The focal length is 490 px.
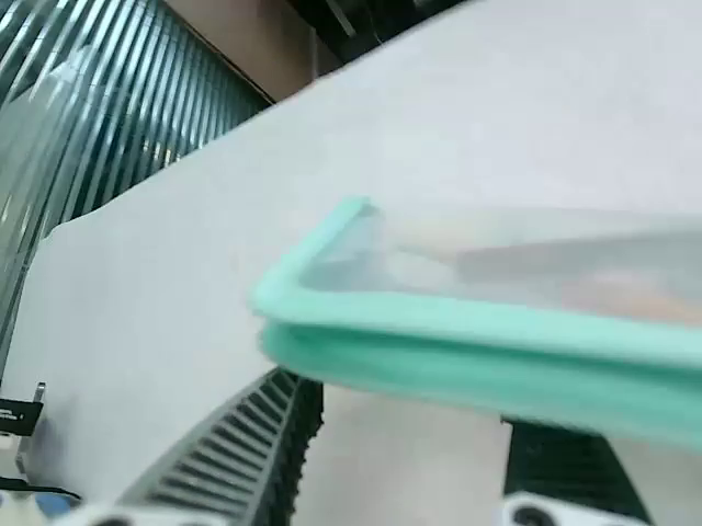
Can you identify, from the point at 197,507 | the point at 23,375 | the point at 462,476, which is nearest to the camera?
the point at 197,507

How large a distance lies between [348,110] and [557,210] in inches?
8.17

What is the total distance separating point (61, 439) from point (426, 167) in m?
0.365

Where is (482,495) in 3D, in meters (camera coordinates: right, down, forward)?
(0.058, 0.100, 0.220)

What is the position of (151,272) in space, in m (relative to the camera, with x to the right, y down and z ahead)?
(-0.179, 0.002, 0.447)

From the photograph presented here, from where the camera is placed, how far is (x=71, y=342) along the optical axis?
0.470 m

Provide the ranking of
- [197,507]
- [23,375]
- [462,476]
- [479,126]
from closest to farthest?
[197,507]
[462,476]
[479,126]
[23,375]

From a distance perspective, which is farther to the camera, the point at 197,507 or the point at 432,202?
the point at 432,202

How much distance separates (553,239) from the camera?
0.753 ft

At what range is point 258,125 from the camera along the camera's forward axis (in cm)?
46.3

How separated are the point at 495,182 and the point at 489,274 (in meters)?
0.080

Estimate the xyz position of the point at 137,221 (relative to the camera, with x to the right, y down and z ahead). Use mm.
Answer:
(-215, -49, 503)

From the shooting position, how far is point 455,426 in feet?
0.787

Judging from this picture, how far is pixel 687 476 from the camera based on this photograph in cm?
18.7

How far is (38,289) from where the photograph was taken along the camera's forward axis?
555 millimetres

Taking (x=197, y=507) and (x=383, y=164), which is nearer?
(x=197, y=507)

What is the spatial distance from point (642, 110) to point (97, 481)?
0.426m

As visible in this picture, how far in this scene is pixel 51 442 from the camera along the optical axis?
0.416 m

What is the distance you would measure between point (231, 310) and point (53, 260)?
0.328 m

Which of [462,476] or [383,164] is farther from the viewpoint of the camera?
[383,164]

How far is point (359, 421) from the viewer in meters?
0.269

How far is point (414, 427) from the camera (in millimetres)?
251

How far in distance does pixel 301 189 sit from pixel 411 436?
21.2cm
